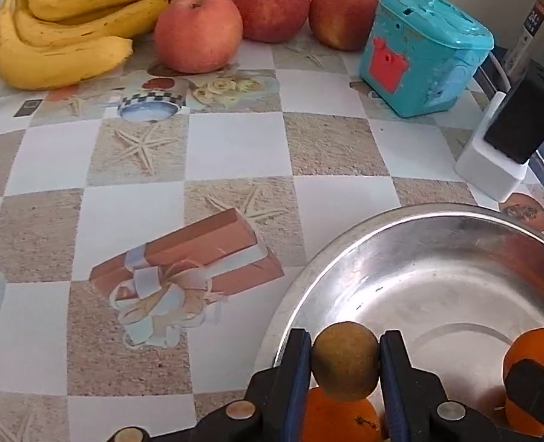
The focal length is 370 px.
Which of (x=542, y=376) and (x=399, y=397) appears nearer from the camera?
(x=399, y=397)

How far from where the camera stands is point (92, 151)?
23.0 centimetres

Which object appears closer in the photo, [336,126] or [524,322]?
[524,322]

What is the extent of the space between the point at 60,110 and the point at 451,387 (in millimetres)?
327

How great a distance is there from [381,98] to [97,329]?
0.27 metres

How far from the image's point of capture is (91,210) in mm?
206

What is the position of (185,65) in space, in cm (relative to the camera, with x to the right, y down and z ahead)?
(-7.1, -12.1, 26.8)

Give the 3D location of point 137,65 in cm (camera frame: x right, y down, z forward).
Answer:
(-12.2, -13.5, 29.2)

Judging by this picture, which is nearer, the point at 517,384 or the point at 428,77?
the point at 517,384

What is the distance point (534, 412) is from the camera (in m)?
0.10

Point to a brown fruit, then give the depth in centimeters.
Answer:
(345, 362), 10.4 centimeters

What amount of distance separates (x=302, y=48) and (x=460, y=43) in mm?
156

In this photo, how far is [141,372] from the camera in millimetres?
161

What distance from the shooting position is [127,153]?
23.2cm

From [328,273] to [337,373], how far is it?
0.06m

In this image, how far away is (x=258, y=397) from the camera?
0.281 feet

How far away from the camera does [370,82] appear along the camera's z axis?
29.3 cm

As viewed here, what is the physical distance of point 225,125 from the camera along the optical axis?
0.25m
